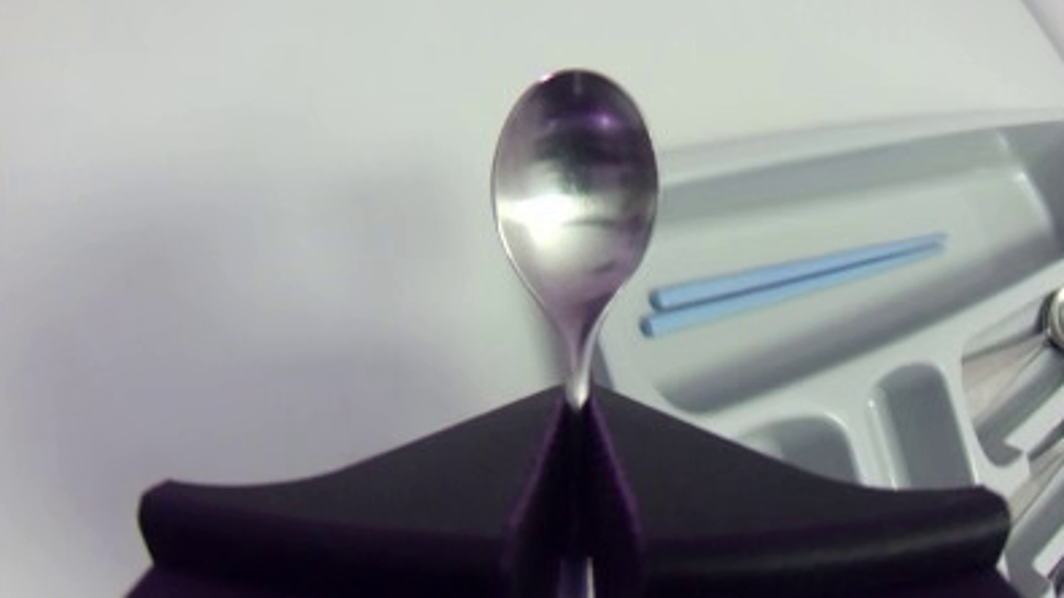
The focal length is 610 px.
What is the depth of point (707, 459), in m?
0.06
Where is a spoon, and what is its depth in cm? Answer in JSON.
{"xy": [575, 157], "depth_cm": 9.7}
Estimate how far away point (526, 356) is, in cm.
19.6
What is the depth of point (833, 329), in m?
0.23
